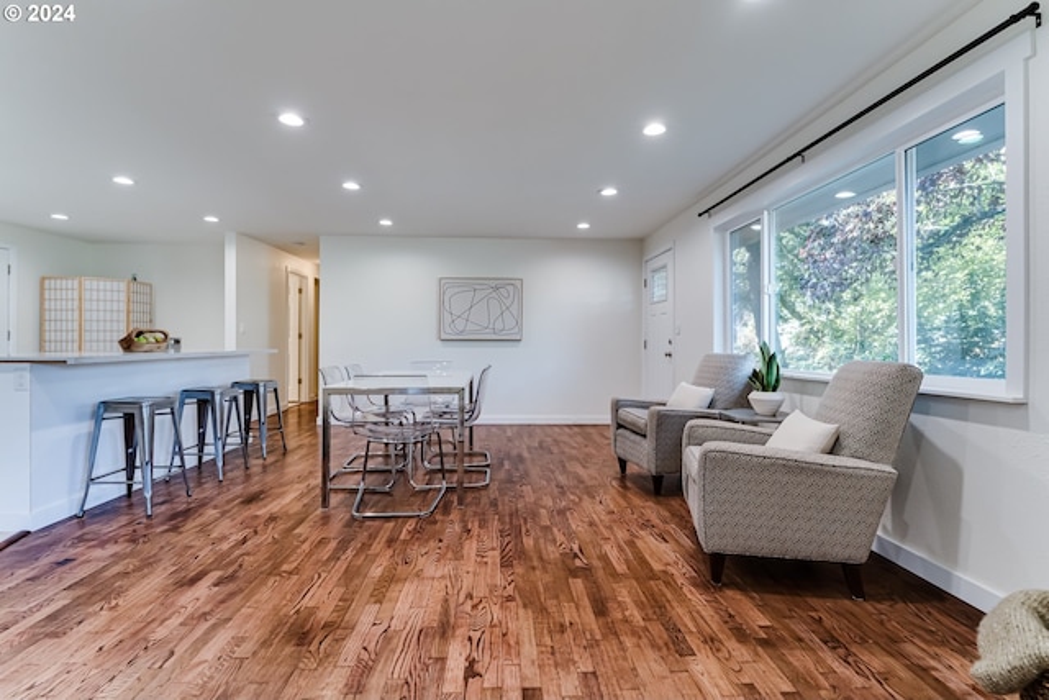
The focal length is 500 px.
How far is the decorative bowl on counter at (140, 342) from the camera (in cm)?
362.9
